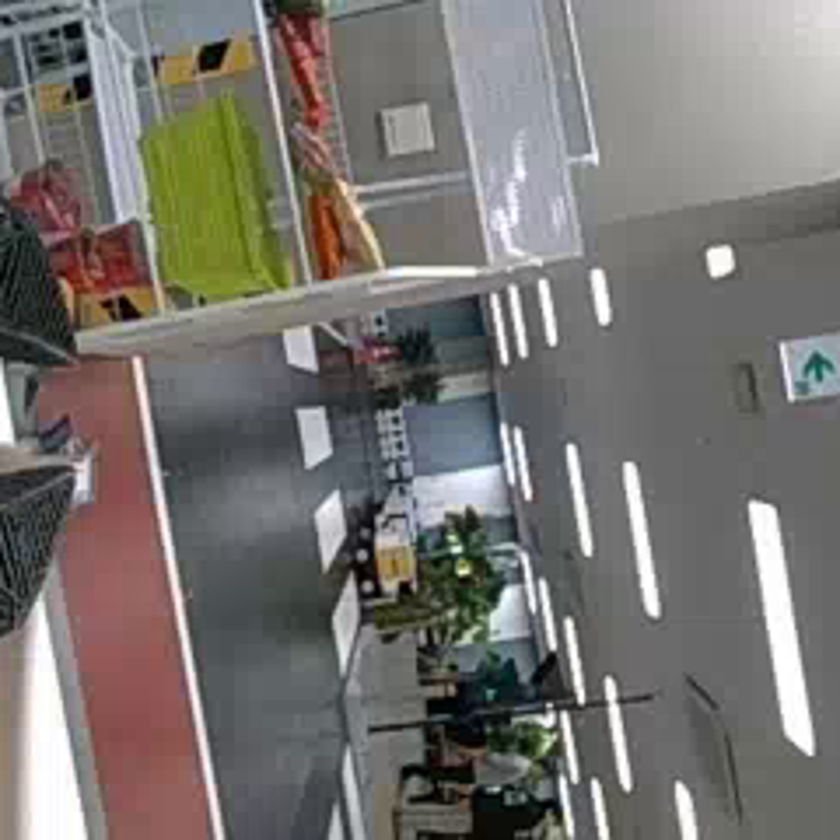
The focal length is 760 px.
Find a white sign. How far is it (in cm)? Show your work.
Location: (813, 358)
Edges: (814, 336), (823, 398)
Span in the image = sqrt((823 - 814)**2 + (398 - 336)**2) = 63 px
True span ~ 23.0 cm
Depth = focal length * true span / span in the image = 760 * 23.0 / 63 = 277.5 cm
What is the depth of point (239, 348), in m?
4.923
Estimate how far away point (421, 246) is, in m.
2.015
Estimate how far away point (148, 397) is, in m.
3.131
